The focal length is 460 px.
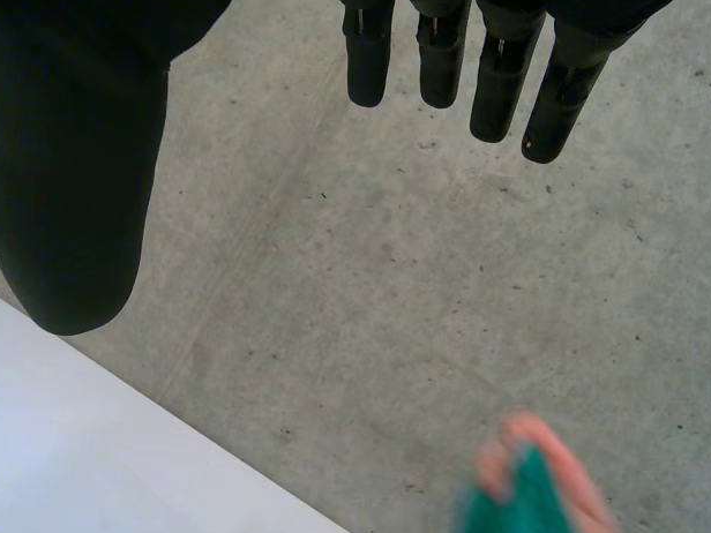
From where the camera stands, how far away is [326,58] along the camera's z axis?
2.353 feet

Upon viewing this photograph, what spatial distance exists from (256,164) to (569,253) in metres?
0.494

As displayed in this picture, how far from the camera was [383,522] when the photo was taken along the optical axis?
683 millimetres

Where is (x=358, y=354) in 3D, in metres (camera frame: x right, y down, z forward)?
(0.004, 0.134, 0.695)

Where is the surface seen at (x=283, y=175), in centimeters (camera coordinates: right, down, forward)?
(-11.4, -14.4, 72.0)

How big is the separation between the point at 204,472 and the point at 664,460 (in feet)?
2.110

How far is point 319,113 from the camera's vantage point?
0.716 metres

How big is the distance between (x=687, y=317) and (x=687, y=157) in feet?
0.741

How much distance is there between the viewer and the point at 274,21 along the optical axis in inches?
28.74

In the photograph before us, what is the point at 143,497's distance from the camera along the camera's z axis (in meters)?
0.531

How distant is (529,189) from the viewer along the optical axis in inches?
26.35

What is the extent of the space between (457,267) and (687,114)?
1.265 feet

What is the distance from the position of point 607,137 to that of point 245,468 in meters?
0.730

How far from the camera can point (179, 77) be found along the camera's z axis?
74.9 centimetres

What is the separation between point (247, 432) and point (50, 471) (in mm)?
276

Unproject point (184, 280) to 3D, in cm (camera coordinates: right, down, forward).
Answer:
(-27.8, 2.3, 73.5)

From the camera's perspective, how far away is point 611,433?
25.40 inches

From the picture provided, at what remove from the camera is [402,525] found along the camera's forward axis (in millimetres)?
680
